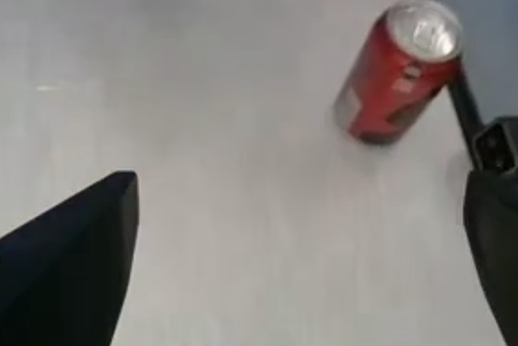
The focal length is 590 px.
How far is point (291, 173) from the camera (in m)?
0.469
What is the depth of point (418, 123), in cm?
51.0
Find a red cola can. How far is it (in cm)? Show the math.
Pixel: (409, 57)
Edges: (366, 42), (430, 100)
Apparent size = sqrt((430 - 366)^2 + (100 - 42)^2) = 86 px
True size: about 6.0 cm
Distance from the camera = focal length * true size / apparent size = 590 * 6.0 / 86 = 41.2 cm
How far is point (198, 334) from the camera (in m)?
0.398
